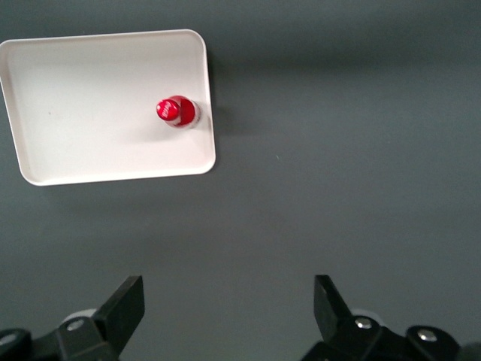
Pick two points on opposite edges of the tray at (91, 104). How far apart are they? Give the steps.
Physical size ≈ 37.8 cm
Edge pixels: (8, 114), (210, 99)
Size in pixels = √((210 - 8)² + (114 - 99)²) = 203 px
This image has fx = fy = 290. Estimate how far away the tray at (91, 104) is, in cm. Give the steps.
Depth = focal length · physical size / size in pixels = 290 · 37.8 / 203 = 54.0 cm
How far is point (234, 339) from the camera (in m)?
0.659
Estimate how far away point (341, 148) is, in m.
0.591
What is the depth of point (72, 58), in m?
0.529
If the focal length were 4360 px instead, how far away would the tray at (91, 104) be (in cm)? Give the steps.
Depth = focal length · physical size / size in pixels = 4360 · 37.8 / 203 = 811.9 cm
